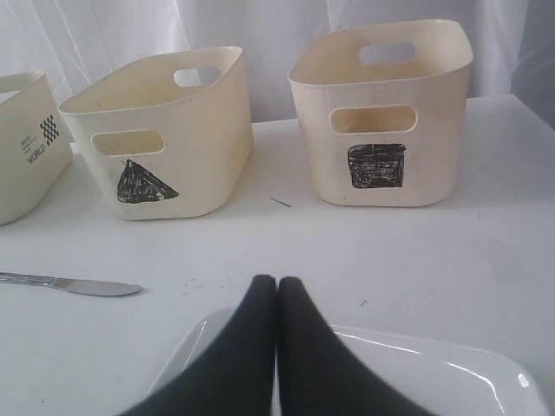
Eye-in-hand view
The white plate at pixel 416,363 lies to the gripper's right.
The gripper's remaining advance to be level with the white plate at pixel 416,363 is 15.8 centimetres.
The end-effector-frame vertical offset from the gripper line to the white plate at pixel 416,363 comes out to 16.2 centimetres down.
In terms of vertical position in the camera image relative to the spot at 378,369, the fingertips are further up.
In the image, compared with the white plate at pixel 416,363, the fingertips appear higher.
